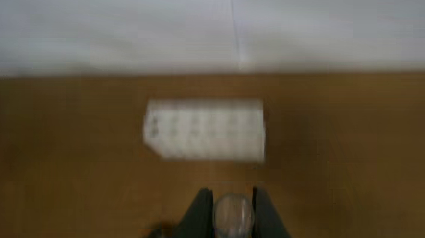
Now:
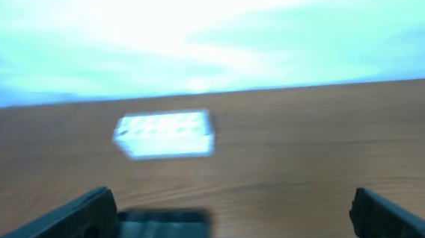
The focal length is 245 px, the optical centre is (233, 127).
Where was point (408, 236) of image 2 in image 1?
on the gripper
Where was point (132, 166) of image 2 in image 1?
[163, 168]
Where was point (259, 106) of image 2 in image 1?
[325, 93]
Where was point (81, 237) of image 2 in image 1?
on the gripper
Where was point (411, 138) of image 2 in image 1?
out of view
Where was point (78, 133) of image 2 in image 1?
[94, 118]
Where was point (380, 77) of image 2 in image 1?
out of view
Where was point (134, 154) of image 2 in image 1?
[165, 154]
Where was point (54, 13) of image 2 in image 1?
out of view
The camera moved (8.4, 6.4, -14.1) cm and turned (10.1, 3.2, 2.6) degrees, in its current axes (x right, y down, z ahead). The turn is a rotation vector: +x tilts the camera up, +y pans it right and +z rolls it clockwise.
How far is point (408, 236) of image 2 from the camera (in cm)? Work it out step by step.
In image 1: it moves with the camera, so can't triangulate
Estimated depth ≈ 6.5 cm
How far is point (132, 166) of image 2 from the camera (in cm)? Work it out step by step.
In image 1: (163, 168)
Lens distortion: small
With the camera's turn undone = (163, 168) rotated by (-10.1, -3.2, -2.6) degrees = (147, 219)
Parallax in y = 219 - 166 = 53 px
Pixels from centre = 219 - 127 = 92 px
Depth = (focal length · move down - pixels from centre · move ahead) / parallax = (245 · 6.4 - 92 · (-14.1)) / 53 = (1568 - (-1297.2)) / 53 = 2865.2 / 53 = 54.1 cm
